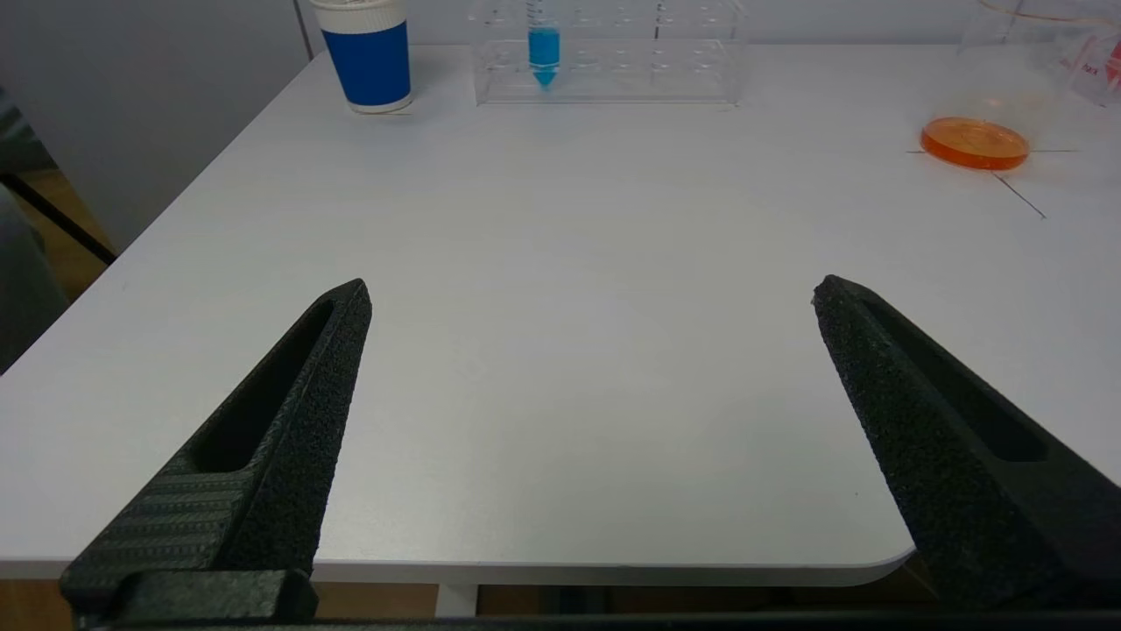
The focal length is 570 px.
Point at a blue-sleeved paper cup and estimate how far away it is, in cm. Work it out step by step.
Position in the image: (360, 64)
Opposite edges: (332, 57), (407, 52)
Size in the image = sqrt((407 - 332)^2 + (57 - 52)^2) = 75 px
Actual size ≈ 6.2 cm
Distance from the camera = focal length * actual size / size in the image = 570 * 6.2 / 75 = 47.1 cm
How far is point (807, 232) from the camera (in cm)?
36.2
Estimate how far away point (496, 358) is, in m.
0.286
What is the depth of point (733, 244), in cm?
35.5
